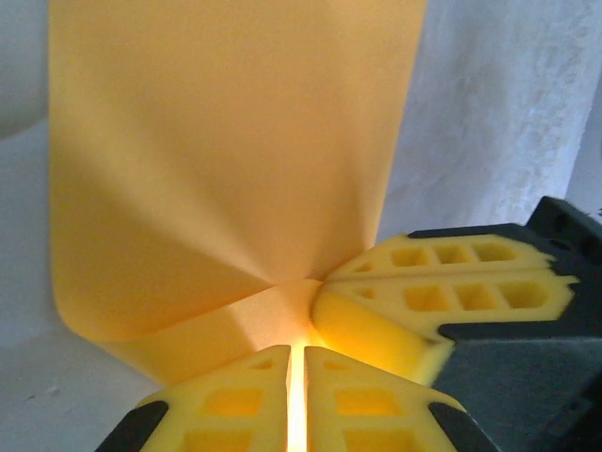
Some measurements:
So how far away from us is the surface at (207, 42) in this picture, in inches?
Roughly 2.6 in from the viewpoint.
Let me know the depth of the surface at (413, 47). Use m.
Around 0.118 m.
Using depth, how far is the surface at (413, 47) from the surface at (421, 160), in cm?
Roughly 4.2 cm.
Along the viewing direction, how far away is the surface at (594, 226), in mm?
Depth: 118 mm.
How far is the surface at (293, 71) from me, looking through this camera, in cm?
The surface at (293, 71) sits about 8.3 cm away.
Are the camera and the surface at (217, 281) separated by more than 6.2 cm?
Yes.
